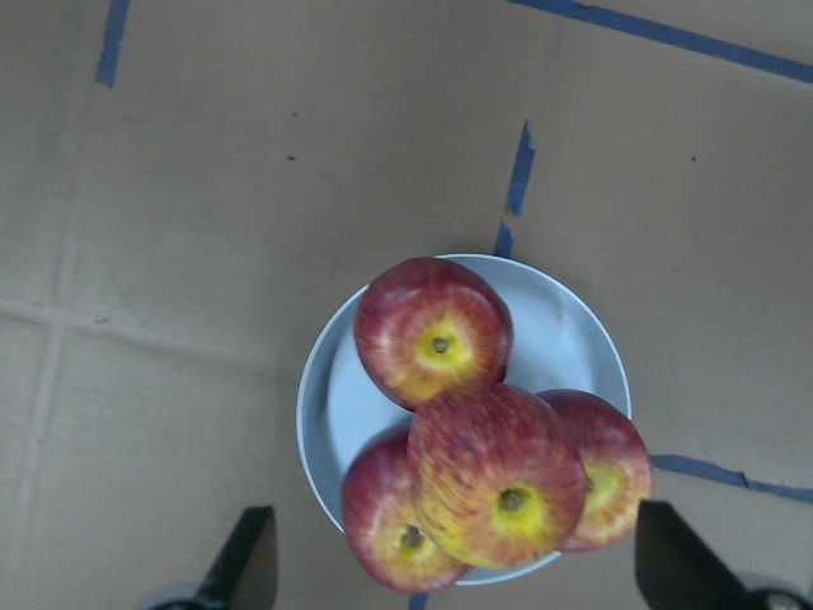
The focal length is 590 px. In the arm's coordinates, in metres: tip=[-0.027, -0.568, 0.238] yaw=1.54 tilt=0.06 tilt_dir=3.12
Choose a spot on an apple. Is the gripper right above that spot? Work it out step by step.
Apple: pixel (502, 477)
Going straight down, the gripper lands at: (441, 443)
Gap right in the picture: about 0.023 m
Gap up in the picture: about -0.011 m
Picture right, in the arm's axes = (cos(yaw), sin(yaw)) = (cos(1.54), sin(1.54)) = (0.031, 1.000)
Picture up, in the arm's axes = (-sin(yaw), cos(yaw)) = (-1.000, 0.031)
Move = gap right * picture right + gap up * picture up = 0.023 * (0.031, 1.000) + (-0.011) * (-1.000, 0.031) = (0.012, 0.023) m
New position = tip + move = (-0.027, -0.568) + (0.012, 0.023) = (-0.015, -0.545) m
Distance to move = sqrt(0.012^2 + 0.023^2) = 0.026 m
Lined up (within 0.02 m)? 0.026 >= 0.02, so no
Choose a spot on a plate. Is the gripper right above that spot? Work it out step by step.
Plate: pixel (559, 333)
Going straight down, the gripper lands at: (441, 443)
Gap right in the picture: about 0.073 m
Gap up in the picture: about 0.034 m
Picture right, in the arm's axes = (cos(yaw), sin(yaw)) = (cos(1.54), sin(1.54)) = (0.031, 1.000)
Picture up, in the arm's axes = (-sin(yaw), cos(yaw)) = (-1.000, 0.031)
Move = gap right * picture right + gap up * picture up = 0.073 * (0.031, 1.000) + 0.034 * (-1.000, 0.031) = (-0.032, 0.074) m
New position = tip + move = (-0.027, -0.568) + (-0.032, 0.074) = (-0.059, -0.494) m
Distance to move = sqrt((-0.032)^2 + 0.074^2) = 0.081 m
Lined up (within 0.02 m)? 0.081 >= 0.02, so no
